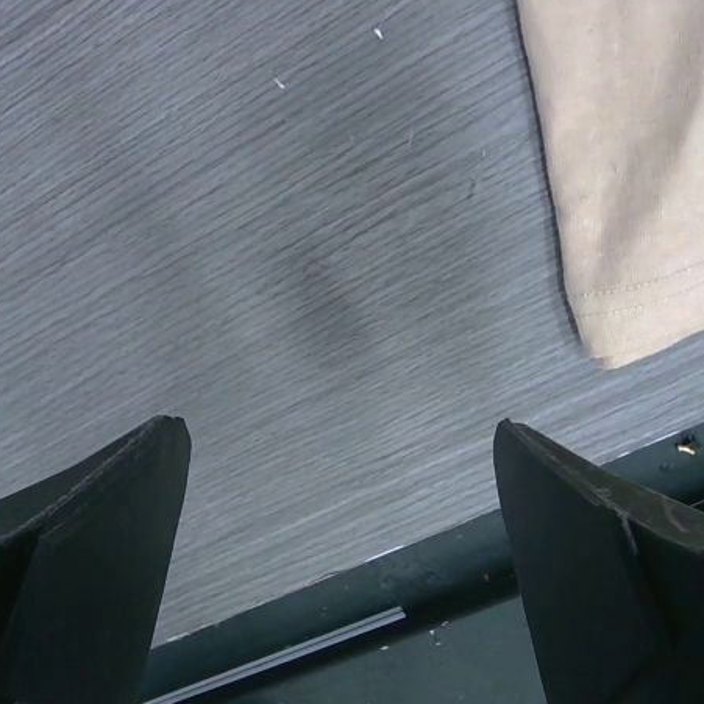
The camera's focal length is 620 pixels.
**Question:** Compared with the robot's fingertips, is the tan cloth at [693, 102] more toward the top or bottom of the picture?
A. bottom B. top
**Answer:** B

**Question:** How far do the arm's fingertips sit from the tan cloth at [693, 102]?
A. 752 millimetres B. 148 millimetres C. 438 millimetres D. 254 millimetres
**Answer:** B

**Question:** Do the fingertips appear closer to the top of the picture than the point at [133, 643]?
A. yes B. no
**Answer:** A

